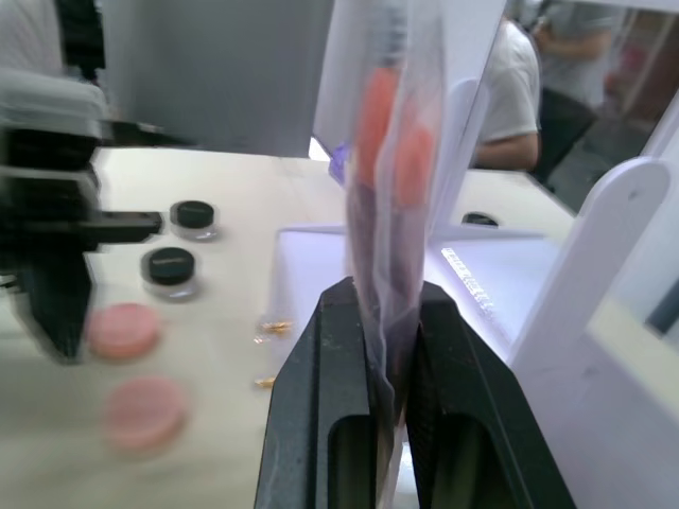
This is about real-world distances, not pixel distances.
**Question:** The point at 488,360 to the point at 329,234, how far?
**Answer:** roughly 27.4 cm

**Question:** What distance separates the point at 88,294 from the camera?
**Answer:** About 22.1 cm.

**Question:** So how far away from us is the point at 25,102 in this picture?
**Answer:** Approximately 18.0 cm.

